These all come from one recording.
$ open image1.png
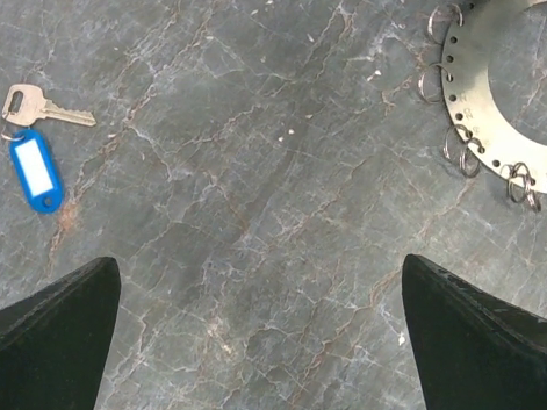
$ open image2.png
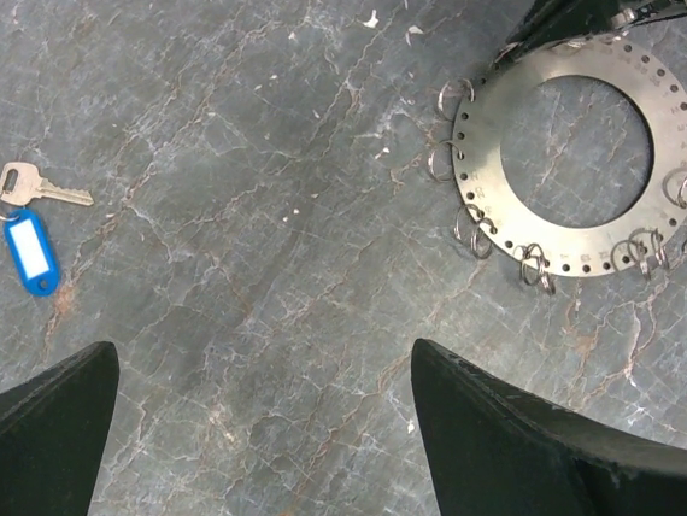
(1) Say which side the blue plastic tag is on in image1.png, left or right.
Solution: left
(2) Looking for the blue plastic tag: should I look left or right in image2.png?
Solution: left
